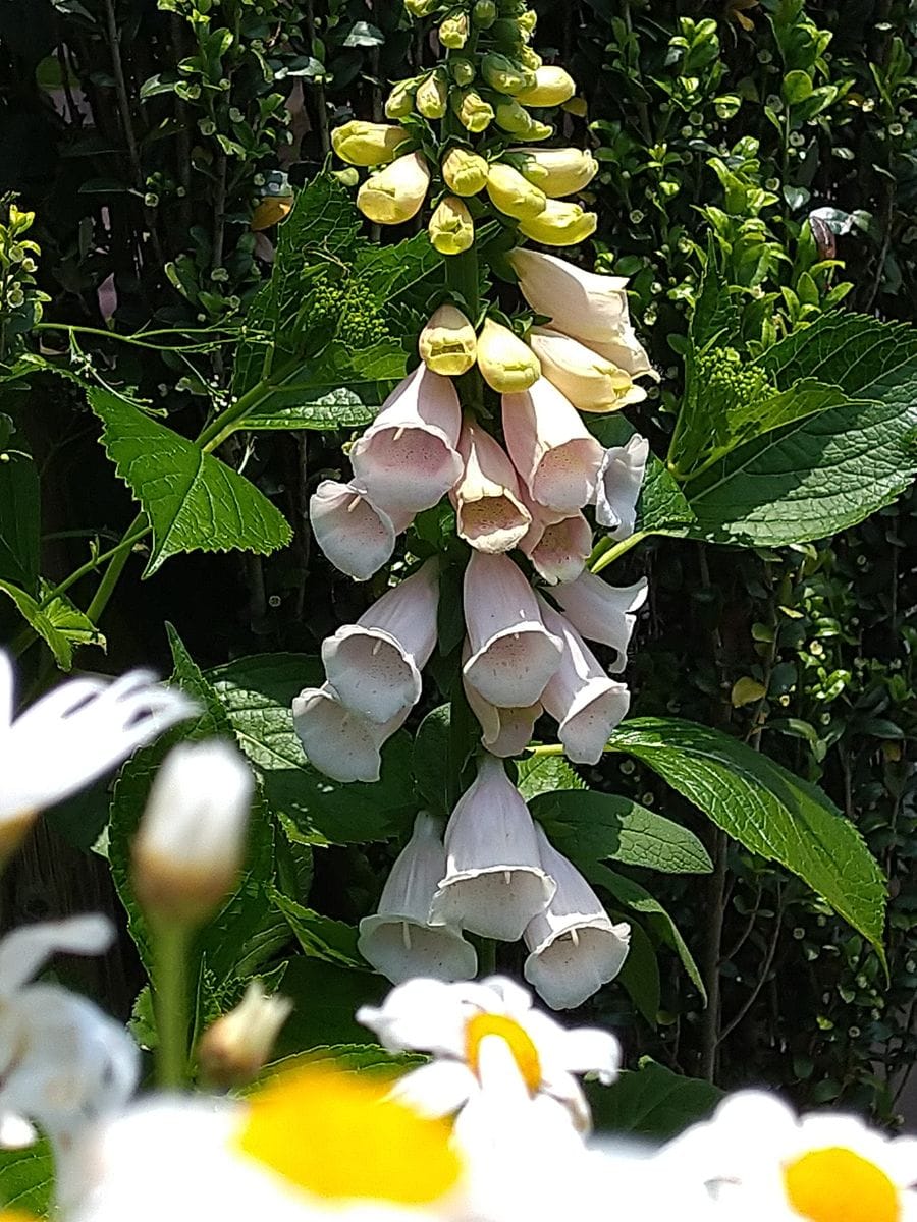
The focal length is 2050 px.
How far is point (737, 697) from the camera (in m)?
0.808
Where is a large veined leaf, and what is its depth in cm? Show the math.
Pixel: (765, 813)
Edge pixels: (636, 717), (882, 900)
Span in pixels = √((882 − 636)² + (900 − 717)²) = 307 px
Real span ≈ 9.2 cm
Depth = focal length × real span ÷ span in pixels = 2050 × 9.2 ÷ 307 = 61.4 cm
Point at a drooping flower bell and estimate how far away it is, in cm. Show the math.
Pixel: (411, 917)
Edge pixels: (416, 976), (421, 812)
Span in pixels = √((421 − 416)² + (976 − 812)²) = 164 px
Real span ≈ 4.6 cm
Depth = focal length × real span ÷ span in pixels = 2050 × 4.6 ÷ 164 = 57.5 cm
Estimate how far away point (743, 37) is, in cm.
80.2
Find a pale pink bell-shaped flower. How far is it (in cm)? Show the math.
Pixel: (491, 861)
Edge pixels: (491, 756), (491, 936)
Span in pixels = 936 − 756 = 180 px
Real span ≈ 4.9 cm
Depth = focal length × real span ÷ span in pixels = 2050 × 4.9 ÷ 180 = 55.8 cm
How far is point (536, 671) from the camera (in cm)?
54.8
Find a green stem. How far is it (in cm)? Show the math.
Pixel: (171, 1003)
Edge pixels: (171, 922), (171, 1088)
Span in pixels = 1088 − 922 = 166 px
Real span ≈ 1.8 cm
Depth = focal length × real span ÷ span in pixels = 2050 × 1.8 ÷ 166 = 22.2 cm
